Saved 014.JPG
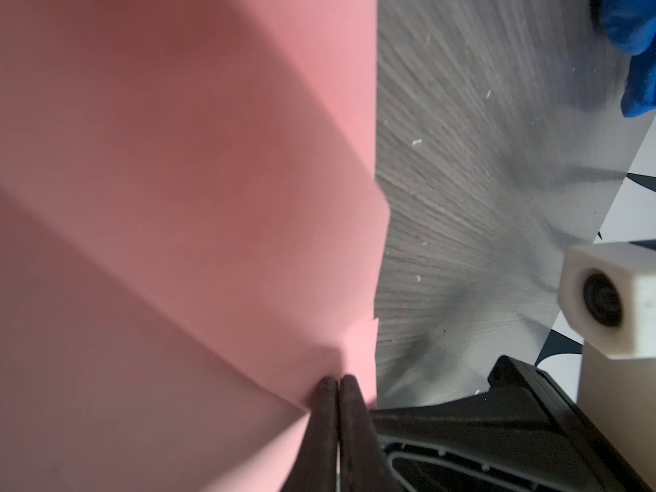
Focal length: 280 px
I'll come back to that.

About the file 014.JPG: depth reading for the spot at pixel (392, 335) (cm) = 11.8
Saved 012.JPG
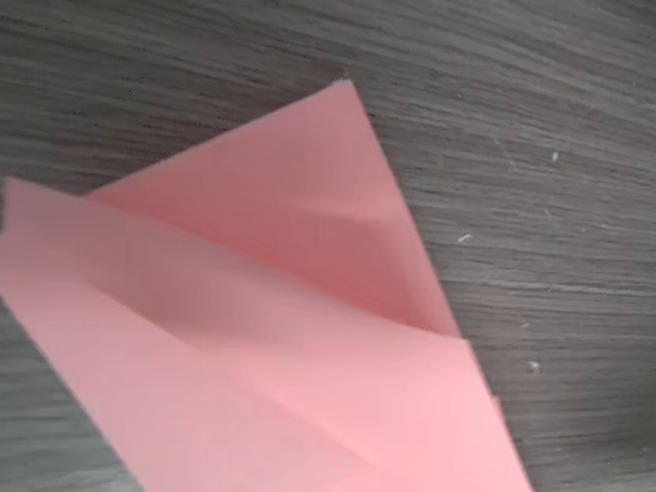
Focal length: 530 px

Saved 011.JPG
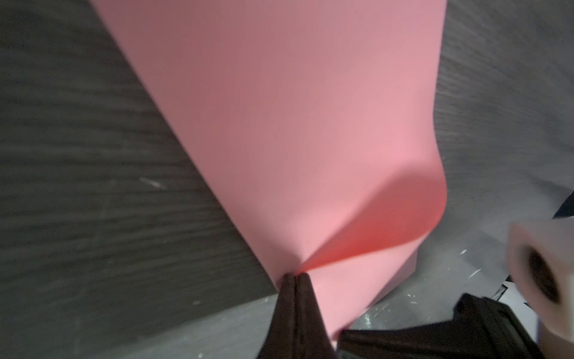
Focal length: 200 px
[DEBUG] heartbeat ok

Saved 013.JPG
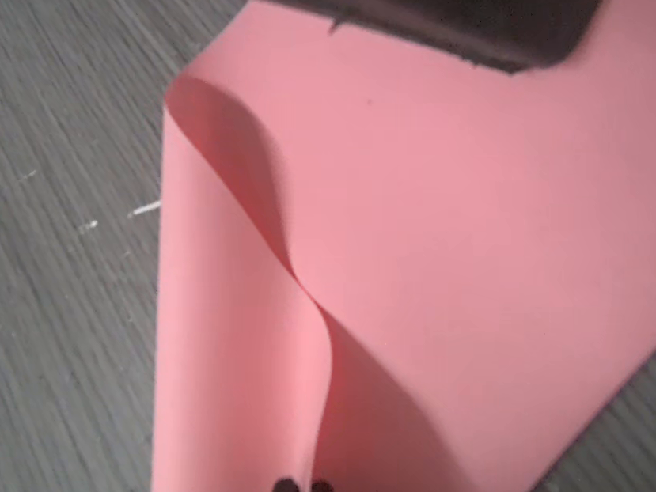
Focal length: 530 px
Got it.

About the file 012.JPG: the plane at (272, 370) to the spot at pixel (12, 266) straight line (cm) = 6.5
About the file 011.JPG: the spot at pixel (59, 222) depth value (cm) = 4.8
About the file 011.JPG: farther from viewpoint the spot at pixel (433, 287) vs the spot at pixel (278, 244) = spot at pixel (433, 287)
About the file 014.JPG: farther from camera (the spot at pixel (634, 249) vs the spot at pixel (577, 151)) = spot at pixel (577, 151)
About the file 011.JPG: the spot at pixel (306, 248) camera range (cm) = 9.2
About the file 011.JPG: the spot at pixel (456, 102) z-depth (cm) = 9.5
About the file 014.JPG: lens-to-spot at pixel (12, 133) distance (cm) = 3.5
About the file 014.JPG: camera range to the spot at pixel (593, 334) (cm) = 9.8
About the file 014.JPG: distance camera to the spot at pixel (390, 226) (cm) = 9.1
